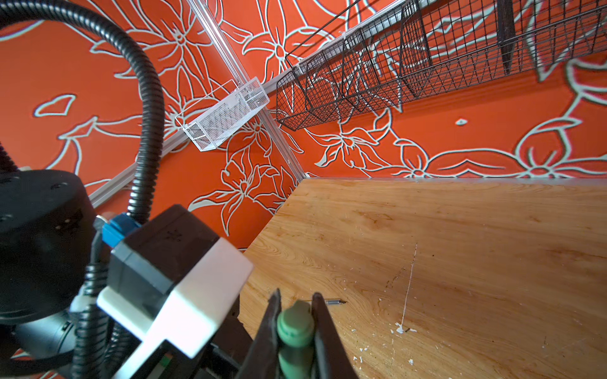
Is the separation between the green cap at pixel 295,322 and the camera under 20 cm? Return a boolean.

true

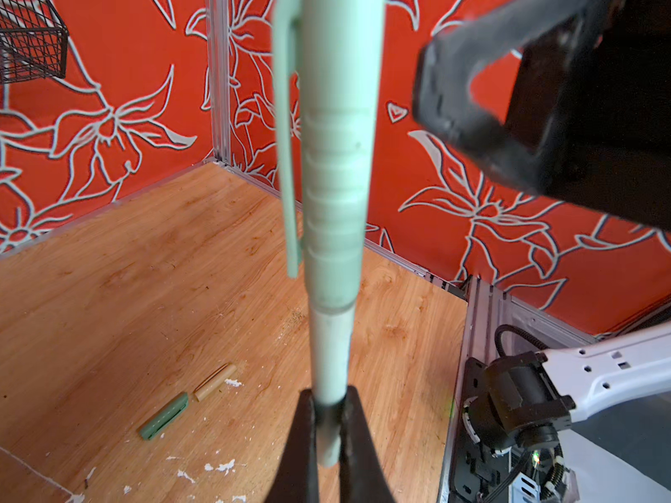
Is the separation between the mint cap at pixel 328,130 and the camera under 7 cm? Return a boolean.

true

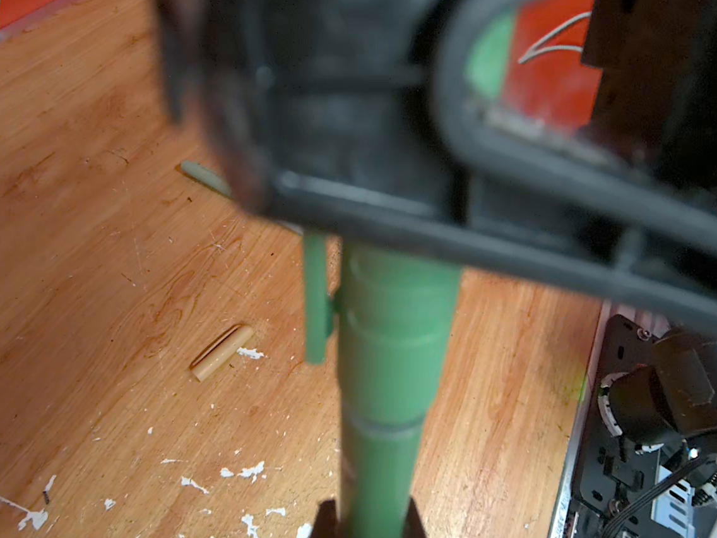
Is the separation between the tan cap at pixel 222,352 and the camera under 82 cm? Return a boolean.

true

